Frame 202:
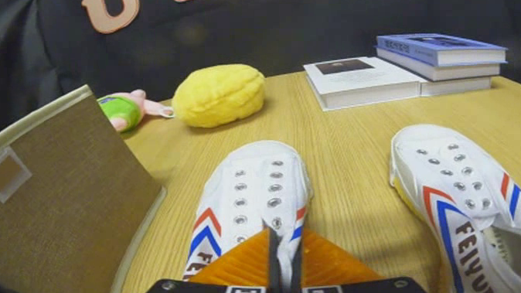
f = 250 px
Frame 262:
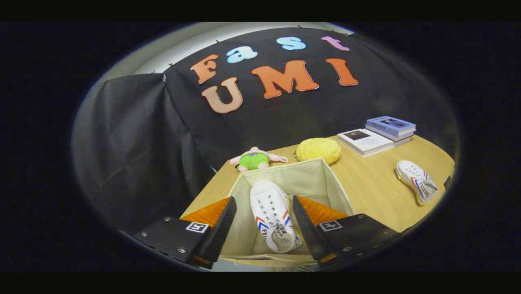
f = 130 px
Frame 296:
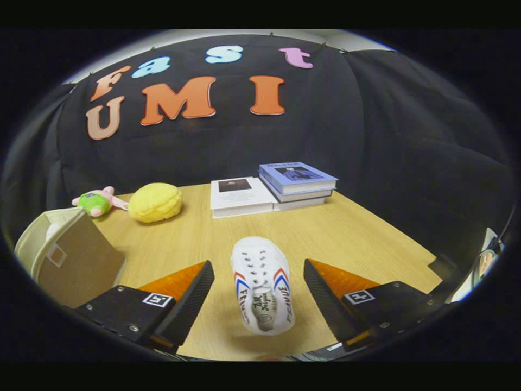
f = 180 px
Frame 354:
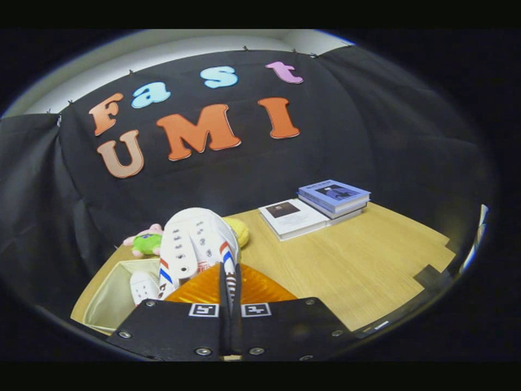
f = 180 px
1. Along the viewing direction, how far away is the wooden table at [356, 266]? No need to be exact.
35 cm
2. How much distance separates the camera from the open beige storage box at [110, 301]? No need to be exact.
19 cm
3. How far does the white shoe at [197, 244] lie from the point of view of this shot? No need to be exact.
16 cm
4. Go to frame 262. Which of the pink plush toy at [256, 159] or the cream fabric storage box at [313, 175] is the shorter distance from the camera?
The cream fabric storage box
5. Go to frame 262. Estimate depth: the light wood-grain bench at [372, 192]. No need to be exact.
26 cm
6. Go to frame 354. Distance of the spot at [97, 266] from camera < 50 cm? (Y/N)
N
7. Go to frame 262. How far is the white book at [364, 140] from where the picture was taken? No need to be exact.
48 cm
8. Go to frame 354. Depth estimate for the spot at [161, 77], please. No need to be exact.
63 cm
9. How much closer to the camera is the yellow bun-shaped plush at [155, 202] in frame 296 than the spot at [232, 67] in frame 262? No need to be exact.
31 cm
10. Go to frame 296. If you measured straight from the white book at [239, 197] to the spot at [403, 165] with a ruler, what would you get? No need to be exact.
90 cm
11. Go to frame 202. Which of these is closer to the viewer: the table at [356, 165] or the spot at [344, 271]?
The spot at [344, 271]
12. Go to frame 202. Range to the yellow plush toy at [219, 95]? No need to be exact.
36 cm
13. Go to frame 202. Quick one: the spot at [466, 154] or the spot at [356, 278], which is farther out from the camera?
The spot at [466, 154]
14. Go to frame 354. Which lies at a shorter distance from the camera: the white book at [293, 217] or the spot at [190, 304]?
The spot at [190, 304]
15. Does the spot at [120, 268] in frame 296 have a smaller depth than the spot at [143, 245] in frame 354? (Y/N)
Y
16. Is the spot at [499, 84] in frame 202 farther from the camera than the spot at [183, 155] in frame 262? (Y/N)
N
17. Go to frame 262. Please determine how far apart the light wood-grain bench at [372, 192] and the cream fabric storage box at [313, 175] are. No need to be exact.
20 cm
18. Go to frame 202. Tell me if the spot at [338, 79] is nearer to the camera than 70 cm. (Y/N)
Y
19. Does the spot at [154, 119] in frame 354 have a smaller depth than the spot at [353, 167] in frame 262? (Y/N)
N
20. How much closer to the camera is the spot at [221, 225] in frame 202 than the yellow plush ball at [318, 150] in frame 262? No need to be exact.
28 cm
